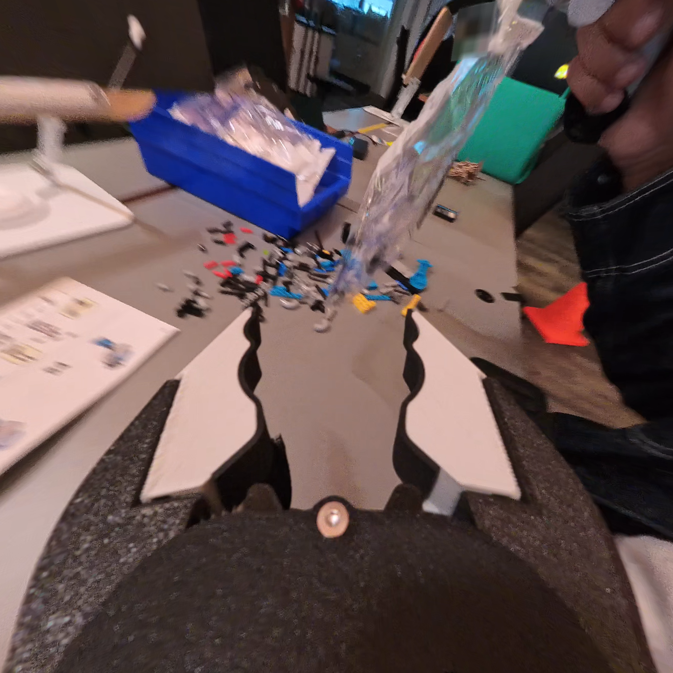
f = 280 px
hey which is further back, the grey table at column 320, row 400 or the blue bin at column 233, row 175
Return JSON.
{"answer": "blue bin"}
Estimate how far from the lens point column 335, row 29 is. (Unit: cm) Round it. Return JSON.
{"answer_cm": 462}
Identify the one closer to the camera: point column 203, row 563 or point column 28, row 422. Return JSON.
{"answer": "point column 203, row 563"}
How far into the scene is point column 222, row 342, counting from the camera? (Unit: cm) Round it. Return JSON.
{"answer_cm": 11}
When you look at this picture and think about how far things are from the camera, which would you say is nearer, point column 264, row 380 or point column 397, row 617? Return JSON.
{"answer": "point column 397, row 617"}
The blue bin at column 233, row 175 and the grey table at column 320, row 400: distance? (Unit: cm) Round it. Return JSON.
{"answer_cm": 34}
Guess how far point column 621, row 194 is from the lens. (Unit: cm) Round it. Return JSON.
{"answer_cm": 25}
